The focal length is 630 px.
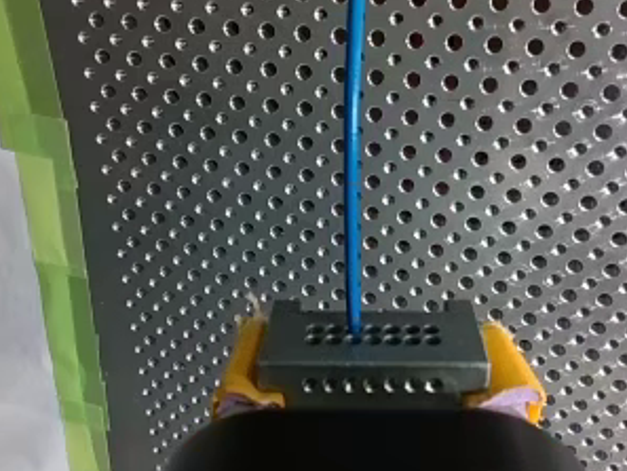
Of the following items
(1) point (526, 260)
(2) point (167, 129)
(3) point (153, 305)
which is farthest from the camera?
(3) point (153, 305)

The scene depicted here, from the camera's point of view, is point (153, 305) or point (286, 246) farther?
point (153, 305)

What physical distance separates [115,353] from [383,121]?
0.277 m

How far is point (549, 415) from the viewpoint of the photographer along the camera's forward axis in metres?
0.409

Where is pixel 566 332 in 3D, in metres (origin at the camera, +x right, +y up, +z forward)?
(0.155, -0.060, 0.379)

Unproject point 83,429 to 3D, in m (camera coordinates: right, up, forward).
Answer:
(-0.188, -0.160, 0.538)

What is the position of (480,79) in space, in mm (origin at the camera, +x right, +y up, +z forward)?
(87, 81, 327)

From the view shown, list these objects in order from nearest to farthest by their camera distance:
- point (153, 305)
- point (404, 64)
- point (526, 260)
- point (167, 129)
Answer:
point (404, 64) → point (526, 260) → point (167, 129) → point (153, 305)

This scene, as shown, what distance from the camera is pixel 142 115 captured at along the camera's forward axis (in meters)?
0.390

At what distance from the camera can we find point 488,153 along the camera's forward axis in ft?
1.125

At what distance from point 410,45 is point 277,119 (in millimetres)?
86

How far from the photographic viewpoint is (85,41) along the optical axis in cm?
38.1

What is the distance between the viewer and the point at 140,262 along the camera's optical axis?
442mm

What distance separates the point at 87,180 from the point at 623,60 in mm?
323

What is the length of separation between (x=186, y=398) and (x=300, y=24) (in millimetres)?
293

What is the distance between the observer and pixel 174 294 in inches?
17.79

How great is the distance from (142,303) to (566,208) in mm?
291

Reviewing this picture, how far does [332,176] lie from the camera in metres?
0.374

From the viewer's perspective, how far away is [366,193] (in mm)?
374

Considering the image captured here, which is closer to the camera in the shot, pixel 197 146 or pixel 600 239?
pixel 600 239

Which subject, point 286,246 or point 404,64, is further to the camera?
point 286,246

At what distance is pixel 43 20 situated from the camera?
380 millimetres

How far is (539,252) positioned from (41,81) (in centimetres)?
31.3
